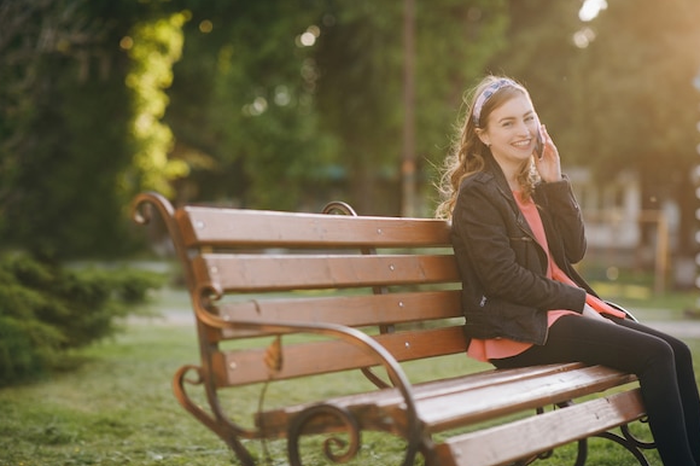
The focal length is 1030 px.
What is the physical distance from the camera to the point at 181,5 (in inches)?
870

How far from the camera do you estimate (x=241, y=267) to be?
138 inches

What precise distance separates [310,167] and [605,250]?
2535 centimetres

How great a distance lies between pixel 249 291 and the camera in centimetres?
355

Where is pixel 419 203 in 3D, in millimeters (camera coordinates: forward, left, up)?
(31965, -2156, 918)

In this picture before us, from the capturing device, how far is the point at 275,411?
321 centimetres

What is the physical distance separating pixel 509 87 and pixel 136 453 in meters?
2.84

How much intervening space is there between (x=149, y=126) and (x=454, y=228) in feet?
91.1

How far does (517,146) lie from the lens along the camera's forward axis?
442cm

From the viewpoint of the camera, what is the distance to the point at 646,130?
25.3m

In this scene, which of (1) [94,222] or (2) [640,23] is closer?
(2) [640,23]

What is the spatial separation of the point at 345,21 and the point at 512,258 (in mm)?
19514

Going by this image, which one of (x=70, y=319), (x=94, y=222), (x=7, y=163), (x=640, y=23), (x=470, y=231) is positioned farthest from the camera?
(x=94, y=222)

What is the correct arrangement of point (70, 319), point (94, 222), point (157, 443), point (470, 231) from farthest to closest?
point (94, 222) > point (70, 319) > point (157, 443) > point (470, 231)

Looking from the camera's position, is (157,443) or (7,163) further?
(7,163)

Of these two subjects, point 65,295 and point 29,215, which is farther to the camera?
point 29,215

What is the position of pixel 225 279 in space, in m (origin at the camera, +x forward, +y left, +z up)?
(3.42, 0.41, -0.15)

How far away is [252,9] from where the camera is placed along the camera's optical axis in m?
22.6

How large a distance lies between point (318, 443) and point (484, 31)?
20361mm

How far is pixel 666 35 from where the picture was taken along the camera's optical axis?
24.3 meters

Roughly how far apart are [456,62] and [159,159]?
10.3 m

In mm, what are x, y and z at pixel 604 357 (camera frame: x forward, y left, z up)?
(4071, -1006, -495)

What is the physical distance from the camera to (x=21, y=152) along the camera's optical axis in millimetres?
12750
